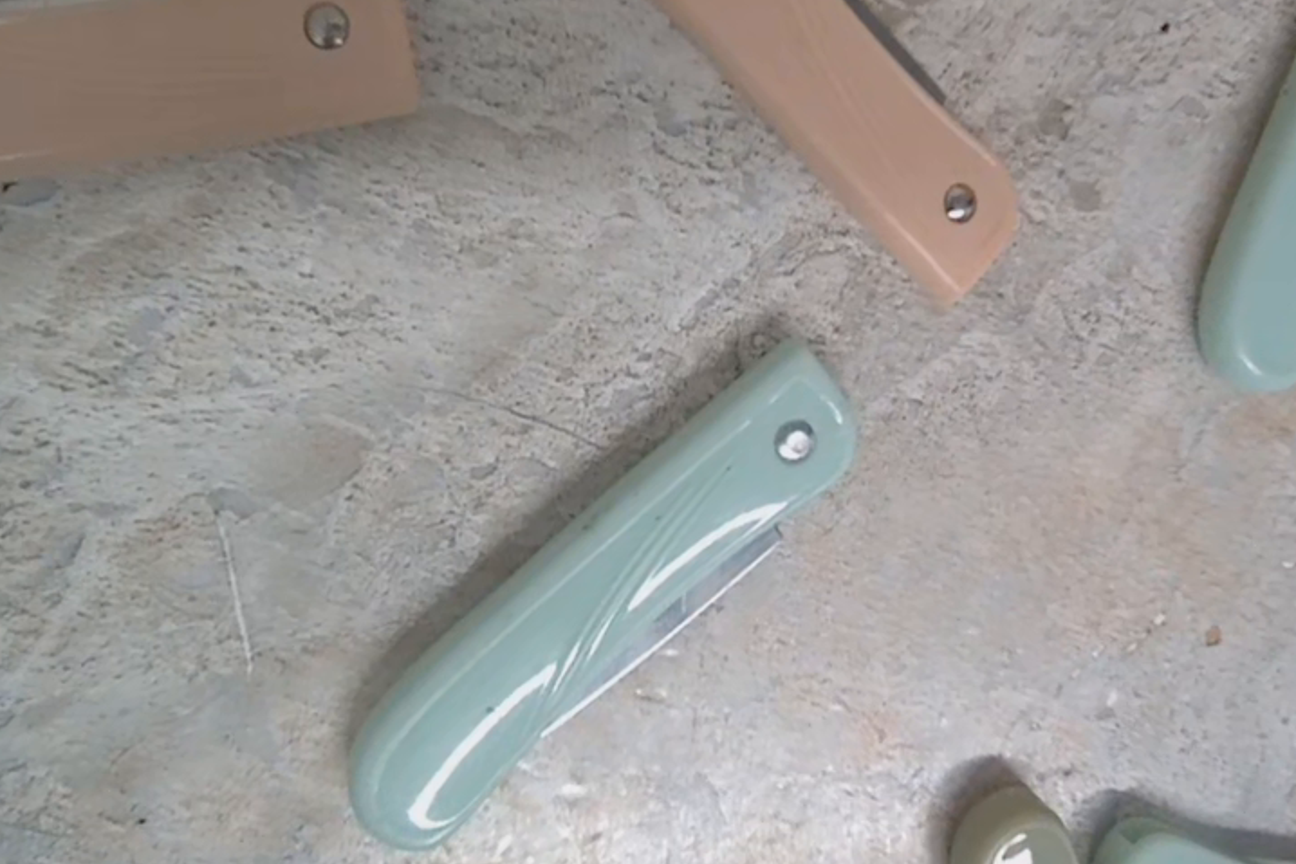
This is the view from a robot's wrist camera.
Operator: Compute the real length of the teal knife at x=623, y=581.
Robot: I'd say 9 cm.
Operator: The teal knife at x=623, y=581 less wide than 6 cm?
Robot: Yes
